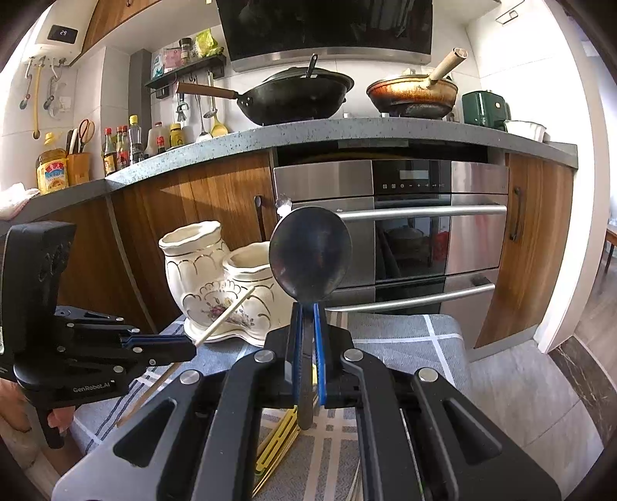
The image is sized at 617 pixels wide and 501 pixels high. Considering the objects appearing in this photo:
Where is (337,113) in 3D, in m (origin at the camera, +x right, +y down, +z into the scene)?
(0.137, -0.598, 0.892)

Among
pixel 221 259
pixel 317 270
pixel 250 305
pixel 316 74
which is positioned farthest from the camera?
pixel 316 74

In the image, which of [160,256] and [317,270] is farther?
[160,256]

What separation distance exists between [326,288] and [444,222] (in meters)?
0.479

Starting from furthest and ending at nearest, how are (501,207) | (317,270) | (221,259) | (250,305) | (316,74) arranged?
(316,74), (501,207), (221,259), (250,305), (317,270)

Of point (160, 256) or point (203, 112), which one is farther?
point (203, 112)

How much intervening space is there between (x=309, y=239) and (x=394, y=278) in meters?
0.470

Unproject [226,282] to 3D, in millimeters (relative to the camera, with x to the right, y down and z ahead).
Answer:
(-87, 33, 252)

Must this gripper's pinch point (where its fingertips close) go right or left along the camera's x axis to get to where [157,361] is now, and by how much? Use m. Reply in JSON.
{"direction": "left", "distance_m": 0.108}

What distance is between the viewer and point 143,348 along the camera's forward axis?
0.131 meters

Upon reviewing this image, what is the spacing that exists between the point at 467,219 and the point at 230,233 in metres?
0.558

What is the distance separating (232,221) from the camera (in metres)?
0.498

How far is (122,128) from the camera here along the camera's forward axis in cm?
66.0

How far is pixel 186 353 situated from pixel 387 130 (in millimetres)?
463

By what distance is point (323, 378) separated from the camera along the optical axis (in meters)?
0.071

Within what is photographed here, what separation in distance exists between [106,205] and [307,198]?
1.806 ft

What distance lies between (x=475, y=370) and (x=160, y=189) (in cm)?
115.6

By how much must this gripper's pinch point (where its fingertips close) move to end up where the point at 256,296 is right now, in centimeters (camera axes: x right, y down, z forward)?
(-5.1, 0.9, 10.8)

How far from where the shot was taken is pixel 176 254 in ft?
0.779

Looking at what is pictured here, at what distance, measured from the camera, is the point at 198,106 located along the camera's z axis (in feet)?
2.801

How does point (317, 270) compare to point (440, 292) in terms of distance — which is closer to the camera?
point (317, 270)

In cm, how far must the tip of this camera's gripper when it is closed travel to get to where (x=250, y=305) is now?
12.7

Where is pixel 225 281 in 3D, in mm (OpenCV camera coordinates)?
(-90, 33, 253)

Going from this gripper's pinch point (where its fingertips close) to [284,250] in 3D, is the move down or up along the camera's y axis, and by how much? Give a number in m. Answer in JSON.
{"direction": "up", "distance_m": 0.038}

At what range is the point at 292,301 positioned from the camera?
25.8 centimetres

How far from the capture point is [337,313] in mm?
332

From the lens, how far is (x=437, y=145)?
1.656 feet
